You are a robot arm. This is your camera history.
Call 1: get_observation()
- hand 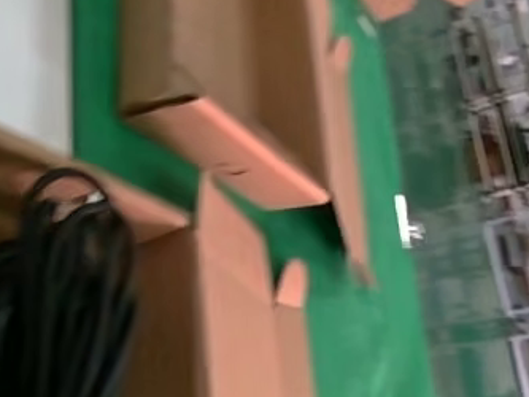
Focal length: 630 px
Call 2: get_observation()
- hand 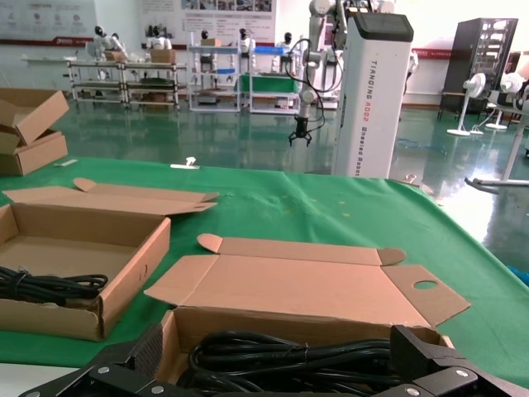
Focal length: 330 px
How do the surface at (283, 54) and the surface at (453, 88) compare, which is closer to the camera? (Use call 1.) Comparing the surface at (283, 54) with the surface at (453, 88), the nearer to the camera is the surface at (283, 54).
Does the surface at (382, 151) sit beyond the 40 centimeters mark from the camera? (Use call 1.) Yes.
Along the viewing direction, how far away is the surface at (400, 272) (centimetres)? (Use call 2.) The estimated depth of the surface at (400, 272) from the camera is 45.9 centimeters.
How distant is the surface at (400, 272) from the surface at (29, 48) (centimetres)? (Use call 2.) distance from the surface at (29, 48) to the surface at (400, 272) is roughly 621.7 centimeters
